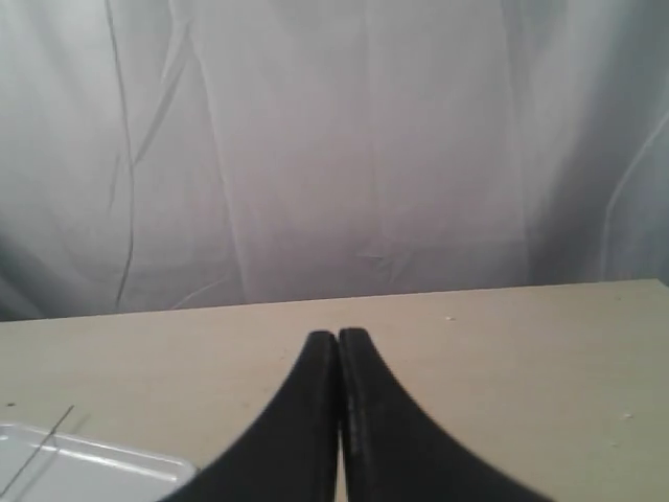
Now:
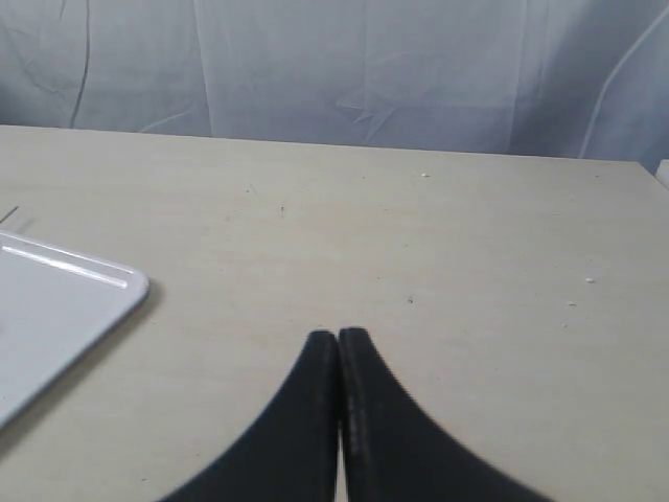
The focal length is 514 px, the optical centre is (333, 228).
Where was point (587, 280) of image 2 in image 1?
[628, 419]
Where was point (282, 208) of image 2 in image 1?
hidden
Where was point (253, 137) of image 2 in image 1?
[283, 295]
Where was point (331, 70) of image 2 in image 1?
[348, 227]
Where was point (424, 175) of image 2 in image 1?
[449, 318]
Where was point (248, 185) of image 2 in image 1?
[282, 351]
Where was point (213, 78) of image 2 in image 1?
[243, 248]
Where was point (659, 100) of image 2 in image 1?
[663, 216]
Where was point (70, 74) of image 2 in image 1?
[116, 260]
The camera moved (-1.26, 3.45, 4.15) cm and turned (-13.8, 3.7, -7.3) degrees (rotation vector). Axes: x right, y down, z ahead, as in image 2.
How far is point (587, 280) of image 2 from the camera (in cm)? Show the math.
Same point in image 1: (628, 419)
Lens distortion: small
Without the rotation = (628, 419) rotated by (13.8, -3.7, 7.3) degrees = (552, 314)
Disparity in x = 552 - 587 = -35 px
Pixels from centre = 552 - 333 = 219 px
Depth = (focal length * move right - pixels from centre * move ahead) / disparity = (514 * (-1.26) - 219 * 4.15) / (-35) = (-647.64 - 908.85) / (-35) = -1556.49 / (-35) = 44.5 cm
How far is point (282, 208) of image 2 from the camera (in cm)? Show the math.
Same point in image 1: hidden, so can't triangulate
Depth by eye ~ 53.5 cm
